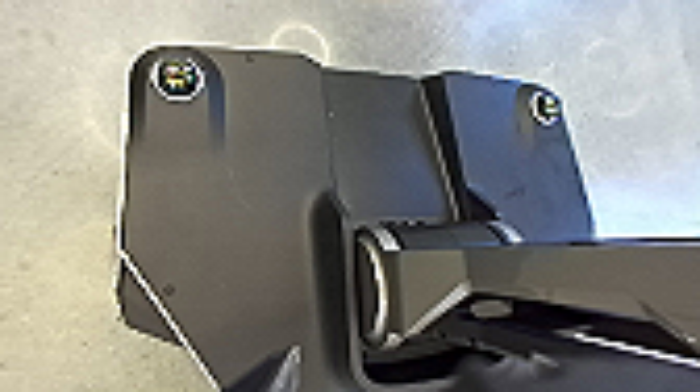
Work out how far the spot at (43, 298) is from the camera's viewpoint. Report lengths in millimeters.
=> 619mm.
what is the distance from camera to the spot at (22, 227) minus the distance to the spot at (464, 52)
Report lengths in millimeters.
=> -337mm.
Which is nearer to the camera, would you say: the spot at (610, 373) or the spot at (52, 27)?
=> The spot at (610, 373).
